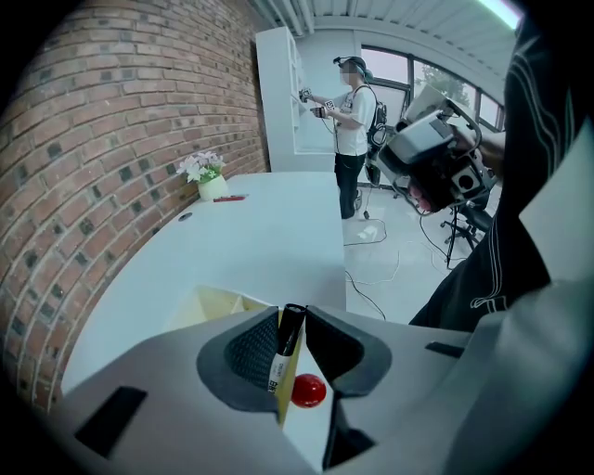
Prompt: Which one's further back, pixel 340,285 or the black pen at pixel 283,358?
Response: pixel 340,285

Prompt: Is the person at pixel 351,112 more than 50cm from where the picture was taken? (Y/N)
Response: Y

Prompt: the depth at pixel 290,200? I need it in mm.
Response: 450

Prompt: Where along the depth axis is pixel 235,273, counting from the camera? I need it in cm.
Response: 24

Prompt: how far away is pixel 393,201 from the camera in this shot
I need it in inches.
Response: 77

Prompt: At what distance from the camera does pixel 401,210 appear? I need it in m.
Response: 1.76

